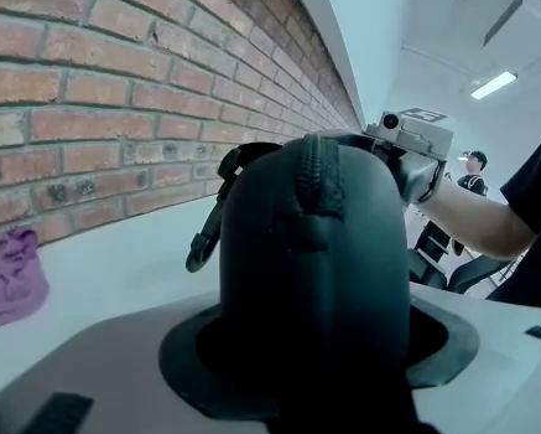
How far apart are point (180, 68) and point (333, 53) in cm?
68.8

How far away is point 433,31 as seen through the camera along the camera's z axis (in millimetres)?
1145

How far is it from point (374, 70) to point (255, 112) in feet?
3.91

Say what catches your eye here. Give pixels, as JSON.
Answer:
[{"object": "purple cloth", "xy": [9, 274]}, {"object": "ceiling strip lamp", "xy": [494, 86]}, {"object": "white table", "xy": [121, 267]}, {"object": "brick wall", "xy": [99, 88]}, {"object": "glasses case", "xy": [315, 249]}]

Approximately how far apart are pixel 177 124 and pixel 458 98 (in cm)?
435.3

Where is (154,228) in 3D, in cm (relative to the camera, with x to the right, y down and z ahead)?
(-27.1, 3.2, 42.8)

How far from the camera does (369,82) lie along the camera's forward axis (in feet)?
3.51

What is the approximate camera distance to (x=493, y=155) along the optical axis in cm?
209.0

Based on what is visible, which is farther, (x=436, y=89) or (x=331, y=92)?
(x=436, y=89)

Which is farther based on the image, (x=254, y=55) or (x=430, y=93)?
(x=430, y=93)

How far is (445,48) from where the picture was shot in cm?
129.0

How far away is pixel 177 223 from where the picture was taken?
1.549 feet

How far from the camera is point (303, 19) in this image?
1.463 feet

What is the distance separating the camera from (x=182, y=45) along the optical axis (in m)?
0.29

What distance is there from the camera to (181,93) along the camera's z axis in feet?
1.18

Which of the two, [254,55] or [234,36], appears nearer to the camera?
[234,36]

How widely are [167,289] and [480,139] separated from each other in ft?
17.05

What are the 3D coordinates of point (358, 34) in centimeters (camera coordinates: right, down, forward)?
(32.7, -77.7, 51.1)
